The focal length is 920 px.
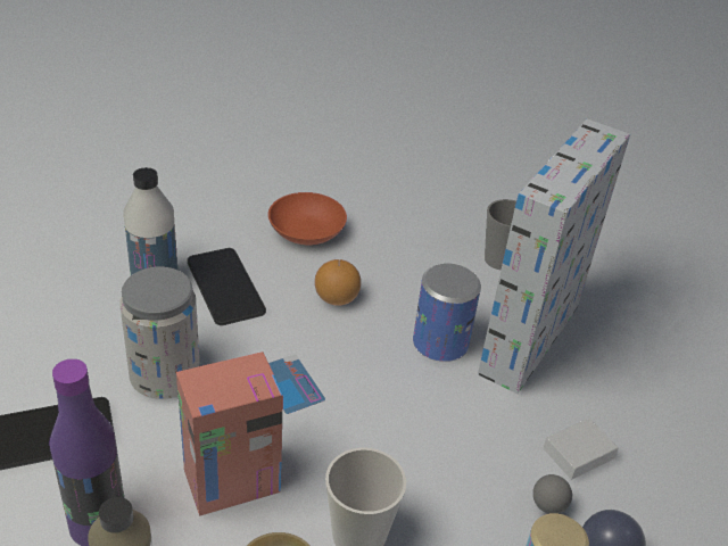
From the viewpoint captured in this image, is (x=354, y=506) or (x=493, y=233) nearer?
(x=354, y=506)

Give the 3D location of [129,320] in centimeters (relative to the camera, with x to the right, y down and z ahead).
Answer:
(-26.1, 5.3, 102.0)

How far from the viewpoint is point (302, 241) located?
4.293 ft

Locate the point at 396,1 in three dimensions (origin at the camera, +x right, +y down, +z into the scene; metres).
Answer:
(0.071, -0.598, 2.022)

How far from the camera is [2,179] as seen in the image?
1.410 meters

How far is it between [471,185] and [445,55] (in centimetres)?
45.8

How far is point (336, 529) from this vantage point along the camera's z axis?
0.932 metres

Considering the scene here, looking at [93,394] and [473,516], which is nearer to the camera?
[473,516]

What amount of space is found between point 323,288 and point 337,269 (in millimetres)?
31

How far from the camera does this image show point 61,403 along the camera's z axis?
0.821 meters

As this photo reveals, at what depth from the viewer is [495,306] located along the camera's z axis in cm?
109.0

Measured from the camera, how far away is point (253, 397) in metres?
0.899

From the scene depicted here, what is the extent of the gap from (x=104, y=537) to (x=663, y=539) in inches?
23.18

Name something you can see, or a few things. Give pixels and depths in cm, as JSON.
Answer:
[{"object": "bottle", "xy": [82, 451], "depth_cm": 84.6}, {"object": "box", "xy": [551, 251], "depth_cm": 100.3}, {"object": "can", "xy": [446, 312], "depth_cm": 112.1}, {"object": "jar", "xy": [159, 329], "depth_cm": 101.7}]

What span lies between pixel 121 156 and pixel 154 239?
14.89 inches

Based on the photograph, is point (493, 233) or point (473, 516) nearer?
point (473, 516)

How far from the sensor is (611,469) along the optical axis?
1.068 m

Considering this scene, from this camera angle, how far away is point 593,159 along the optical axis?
3.442ft
